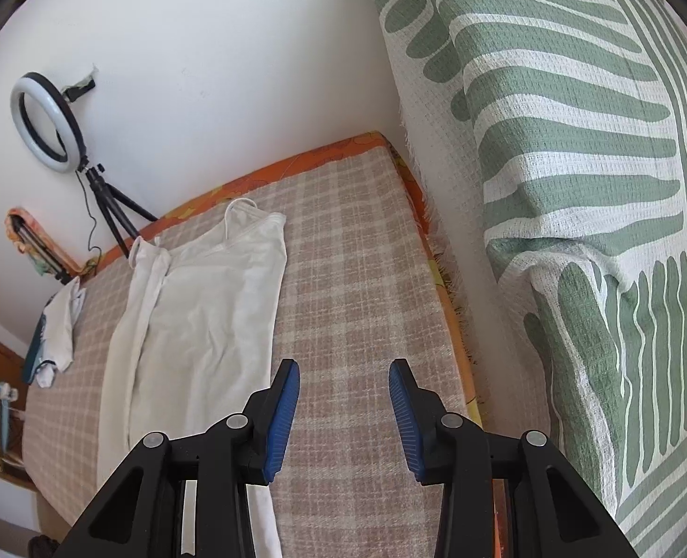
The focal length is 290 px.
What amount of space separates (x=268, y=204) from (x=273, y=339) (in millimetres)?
204

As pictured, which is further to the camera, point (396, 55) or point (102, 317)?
point (102, 317)

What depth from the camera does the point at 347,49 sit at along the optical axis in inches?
12.07

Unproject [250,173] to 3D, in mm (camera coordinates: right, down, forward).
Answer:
(-165, -188, 470)

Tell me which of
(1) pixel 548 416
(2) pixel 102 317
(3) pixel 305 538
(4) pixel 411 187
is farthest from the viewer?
(2) pixel 102 317

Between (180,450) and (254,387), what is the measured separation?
0.181m

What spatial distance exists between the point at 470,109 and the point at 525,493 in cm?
24.9

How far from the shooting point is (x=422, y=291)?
23.9 cm

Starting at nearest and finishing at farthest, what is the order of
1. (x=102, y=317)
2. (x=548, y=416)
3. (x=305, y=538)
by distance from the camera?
(x=305, y=538)
(x=548, y=416)
(x=102, y=317)

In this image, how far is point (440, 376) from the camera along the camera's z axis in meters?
0.196

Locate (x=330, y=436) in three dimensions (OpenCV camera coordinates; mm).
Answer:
(-10, 118, 194)

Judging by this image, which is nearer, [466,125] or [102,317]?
[466,125]

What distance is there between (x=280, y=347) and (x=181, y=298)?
0.574 ft

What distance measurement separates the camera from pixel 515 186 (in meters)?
0.178

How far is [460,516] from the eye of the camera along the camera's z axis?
0.149 ft

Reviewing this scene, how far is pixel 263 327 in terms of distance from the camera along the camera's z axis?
267 mm

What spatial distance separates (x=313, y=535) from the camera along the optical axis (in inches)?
5.88

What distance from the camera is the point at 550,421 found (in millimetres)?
158

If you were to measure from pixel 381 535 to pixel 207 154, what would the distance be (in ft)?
1.820

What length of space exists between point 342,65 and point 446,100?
0.612 ft

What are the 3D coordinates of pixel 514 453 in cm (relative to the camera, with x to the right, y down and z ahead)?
(5.4, 5.4, 6.6)

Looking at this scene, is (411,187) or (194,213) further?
(194,213)

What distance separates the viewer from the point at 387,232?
0.945 ft
